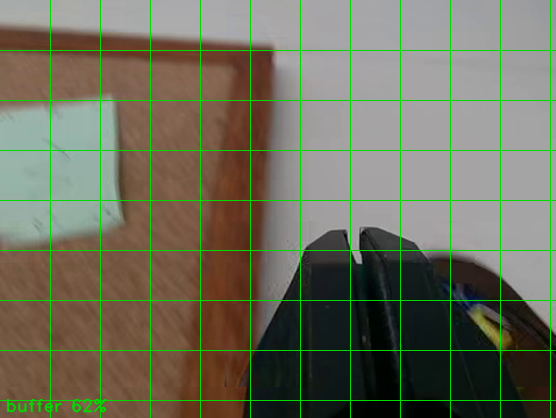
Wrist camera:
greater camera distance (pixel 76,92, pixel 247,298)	pixel 76,92
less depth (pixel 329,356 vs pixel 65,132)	pixel 329,356
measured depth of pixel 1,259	6.4 inches
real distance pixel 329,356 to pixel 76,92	8.0 inches
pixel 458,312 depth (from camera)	2.8 inches
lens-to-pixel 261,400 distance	2.5 inches
